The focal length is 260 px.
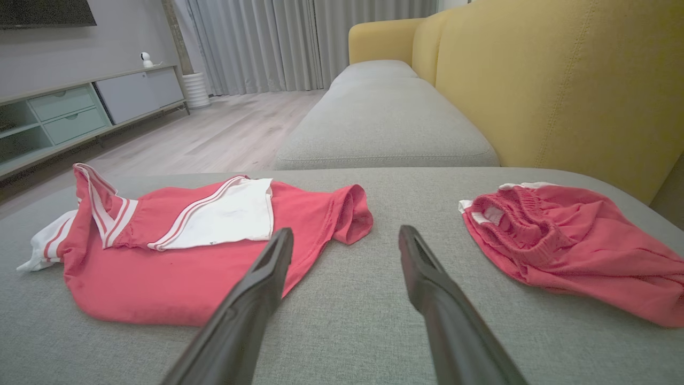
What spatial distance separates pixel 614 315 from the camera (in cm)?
19.9

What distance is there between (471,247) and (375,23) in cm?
288.5

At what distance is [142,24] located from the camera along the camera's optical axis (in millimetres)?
2580

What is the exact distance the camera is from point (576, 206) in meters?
0.25

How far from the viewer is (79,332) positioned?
0.730 feet

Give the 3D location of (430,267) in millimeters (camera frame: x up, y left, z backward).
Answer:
(-17, -28, -85)

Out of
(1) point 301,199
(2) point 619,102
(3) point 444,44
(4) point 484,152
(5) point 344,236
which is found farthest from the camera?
(3) point 444,44

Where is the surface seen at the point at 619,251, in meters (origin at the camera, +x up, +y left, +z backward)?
(-0.030, -0.223, -0.202)

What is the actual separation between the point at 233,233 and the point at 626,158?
2.379 ft

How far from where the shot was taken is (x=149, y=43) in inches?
105.34

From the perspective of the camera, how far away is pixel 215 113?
9.229 feet

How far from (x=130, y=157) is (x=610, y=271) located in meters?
2.41

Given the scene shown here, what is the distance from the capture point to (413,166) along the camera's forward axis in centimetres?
60.4

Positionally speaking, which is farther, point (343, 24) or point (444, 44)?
point (343, 24)

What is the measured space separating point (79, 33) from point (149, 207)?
114.82 inches

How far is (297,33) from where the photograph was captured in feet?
10.72

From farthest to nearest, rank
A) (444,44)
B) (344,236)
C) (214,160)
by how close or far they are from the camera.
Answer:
(214,160)
(444,44)
(344,236)

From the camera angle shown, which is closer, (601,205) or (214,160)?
(601,205)

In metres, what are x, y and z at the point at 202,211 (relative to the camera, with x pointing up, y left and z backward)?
(0.003, 0.177, -0.331)

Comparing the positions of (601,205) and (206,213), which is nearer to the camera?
(601,205)

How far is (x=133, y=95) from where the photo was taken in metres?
2.14

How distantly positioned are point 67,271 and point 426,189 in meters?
0.43

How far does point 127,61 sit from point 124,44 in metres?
0.15
